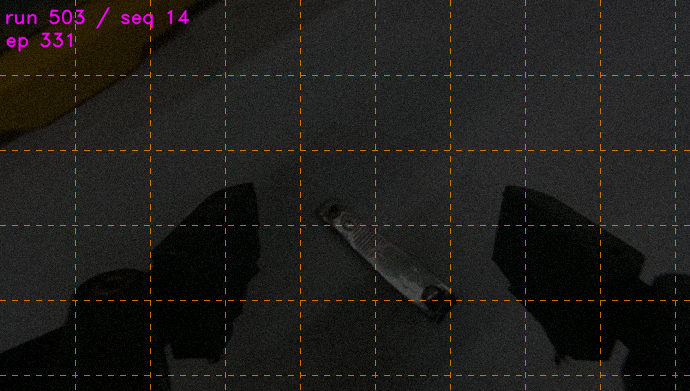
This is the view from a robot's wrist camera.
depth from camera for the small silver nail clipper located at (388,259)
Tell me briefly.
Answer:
The camera is 13 centimeters from the small silver nail clipper located at (388,259).
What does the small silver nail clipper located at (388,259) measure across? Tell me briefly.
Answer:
My estimate is 1 centimeter.
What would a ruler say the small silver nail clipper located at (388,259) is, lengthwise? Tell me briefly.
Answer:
That's around 6 centimeters.
